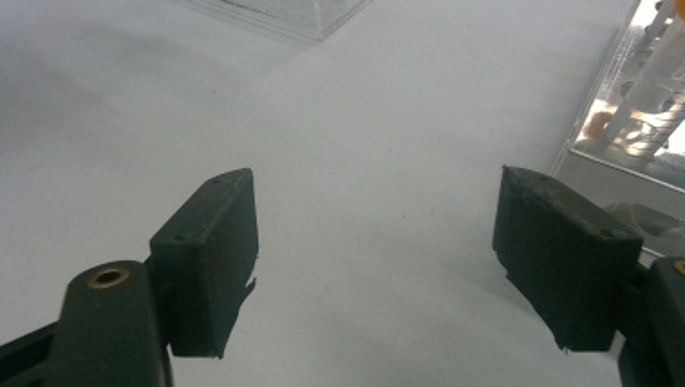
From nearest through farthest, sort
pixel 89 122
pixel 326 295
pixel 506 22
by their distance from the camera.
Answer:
pixel 326 295 → pixel 89 122 → pixel 506 22

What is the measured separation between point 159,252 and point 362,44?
25.7 cm

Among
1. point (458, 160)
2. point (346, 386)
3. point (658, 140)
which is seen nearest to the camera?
point (658, 140)

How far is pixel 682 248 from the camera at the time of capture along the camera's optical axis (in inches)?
4.98

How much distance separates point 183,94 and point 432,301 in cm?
20.6

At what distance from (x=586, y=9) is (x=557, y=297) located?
32.6 cm

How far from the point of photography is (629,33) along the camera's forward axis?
0.16 m

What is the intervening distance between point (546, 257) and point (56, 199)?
23.6cm

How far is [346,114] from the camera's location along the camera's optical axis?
0.804ft

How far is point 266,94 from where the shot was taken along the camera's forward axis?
260mm

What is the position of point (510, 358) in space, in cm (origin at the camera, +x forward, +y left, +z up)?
(15.3, -6.6, -6.5)

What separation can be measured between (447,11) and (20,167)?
0.31 meters

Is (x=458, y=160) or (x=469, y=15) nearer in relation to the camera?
(x=458, y=160)

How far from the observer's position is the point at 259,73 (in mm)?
275

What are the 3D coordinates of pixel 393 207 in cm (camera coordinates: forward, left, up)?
(20.0, -2.6, -0.7)

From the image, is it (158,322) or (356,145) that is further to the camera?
(356,145)

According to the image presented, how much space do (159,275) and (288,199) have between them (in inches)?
5.29

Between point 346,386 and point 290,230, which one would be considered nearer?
point 346,386

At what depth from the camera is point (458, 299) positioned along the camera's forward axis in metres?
0.17

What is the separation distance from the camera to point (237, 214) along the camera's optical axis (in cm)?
8.9

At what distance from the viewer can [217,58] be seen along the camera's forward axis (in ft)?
0.94

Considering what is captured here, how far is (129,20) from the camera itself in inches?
12.86

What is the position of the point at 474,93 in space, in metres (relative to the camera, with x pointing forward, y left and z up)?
(0.254, -0.085, 0.065)
